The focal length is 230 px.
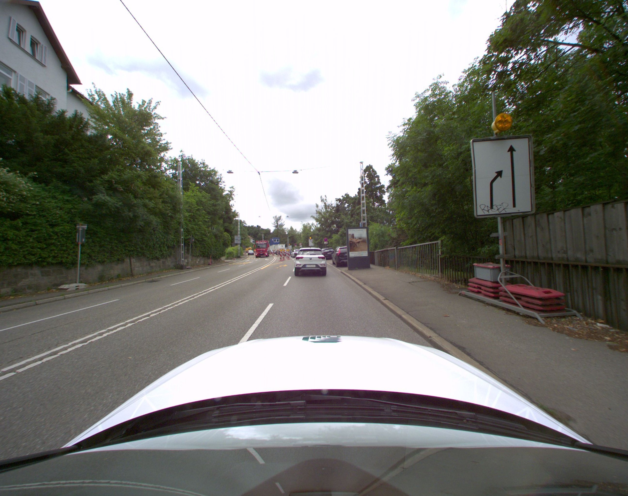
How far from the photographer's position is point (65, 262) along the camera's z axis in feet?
35.2

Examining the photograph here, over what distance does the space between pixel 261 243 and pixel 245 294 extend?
43235 millimetres

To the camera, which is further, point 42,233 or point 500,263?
point 42,233

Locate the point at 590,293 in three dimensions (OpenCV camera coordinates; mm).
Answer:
(4503, 760, 3884)

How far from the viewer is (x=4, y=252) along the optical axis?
857cm

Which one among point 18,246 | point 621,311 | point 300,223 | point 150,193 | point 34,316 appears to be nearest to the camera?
point 621,311

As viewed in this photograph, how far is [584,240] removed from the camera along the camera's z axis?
3984mm

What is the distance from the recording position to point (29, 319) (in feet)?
20.0

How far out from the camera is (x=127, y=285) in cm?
1241

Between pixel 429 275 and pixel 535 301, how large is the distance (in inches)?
195

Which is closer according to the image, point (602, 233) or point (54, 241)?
point (602, 233)

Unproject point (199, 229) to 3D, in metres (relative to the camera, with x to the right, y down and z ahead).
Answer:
(-12.22, -1.74, 24.05)

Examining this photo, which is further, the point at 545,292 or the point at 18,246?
the point at 18,246

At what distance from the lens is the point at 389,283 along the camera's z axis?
28.3ft

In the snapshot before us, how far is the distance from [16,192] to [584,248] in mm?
16222

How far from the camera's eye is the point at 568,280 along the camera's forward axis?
4238 millimetres

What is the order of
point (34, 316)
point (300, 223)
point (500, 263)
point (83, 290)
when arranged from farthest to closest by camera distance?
1. point (300, 223)
2. point (83, 290)
3. point (34, 316)
4. point (500, 263)

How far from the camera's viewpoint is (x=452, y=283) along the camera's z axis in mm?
7549

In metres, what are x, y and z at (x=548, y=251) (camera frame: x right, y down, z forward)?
(4.48, 0.09, 4.58)

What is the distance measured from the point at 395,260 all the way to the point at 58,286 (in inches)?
631

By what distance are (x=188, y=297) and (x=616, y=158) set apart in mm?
11530

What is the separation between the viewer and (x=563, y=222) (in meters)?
4.32

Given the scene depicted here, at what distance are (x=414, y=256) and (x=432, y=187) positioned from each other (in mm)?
5039
